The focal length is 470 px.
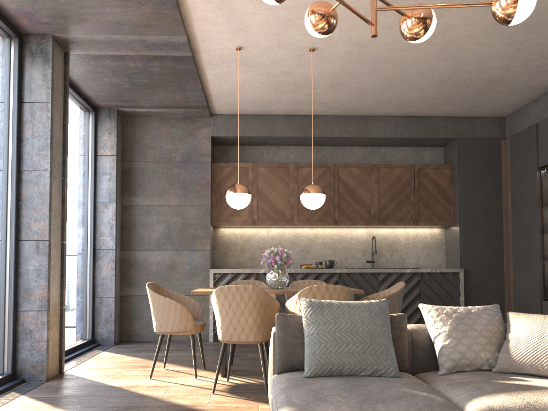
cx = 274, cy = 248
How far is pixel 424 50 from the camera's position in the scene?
456 cm

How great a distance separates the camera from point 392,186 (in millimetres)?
6607

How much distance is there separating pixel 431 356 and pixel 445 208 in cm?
420

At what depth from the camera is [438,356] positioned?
2.72 metres

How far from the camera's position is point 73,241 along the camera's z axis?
5372 mm

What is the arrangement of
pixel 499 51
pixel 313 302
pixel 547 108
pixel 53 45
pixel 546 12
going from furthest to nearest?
pixel 547 108 > pixel 499 51 > pixel 53 45 > pixel 546 12 > pixel 313 302

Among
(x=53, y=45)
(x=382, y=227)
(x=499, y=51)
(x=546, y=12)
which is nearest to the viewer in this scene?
(x=546, y=12)

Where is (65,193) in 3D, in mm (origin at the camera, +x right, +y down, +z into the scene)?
(-1948, -516, 4405)

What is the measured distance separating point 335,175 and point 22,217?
13.1ft

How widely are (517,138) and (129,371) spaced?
5577mm

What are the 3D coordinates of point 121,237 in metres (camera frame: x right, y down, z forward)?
(-2.03, -0.15, 6.30)

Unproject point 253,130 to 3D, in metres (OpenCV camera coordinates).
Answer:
(-0.27, -1.60, 6.43)

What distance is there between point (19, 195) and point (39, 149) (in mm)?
437

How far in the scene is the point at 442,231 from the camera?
274 inches

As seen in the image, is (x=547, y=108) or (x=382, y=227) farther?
(x=382, y=227)

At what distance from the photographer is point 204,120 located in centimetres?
641

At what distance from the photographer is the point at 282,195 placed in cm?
655

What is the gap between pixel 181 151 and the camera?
6376mm

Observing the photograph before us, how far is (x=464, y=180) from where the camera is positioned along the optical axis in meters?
6.48

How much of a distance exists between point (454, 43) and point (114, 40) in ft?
10.2

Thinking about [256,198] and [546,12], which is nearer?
[546,12]

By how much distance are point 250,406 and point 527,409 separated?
1809 millimetres
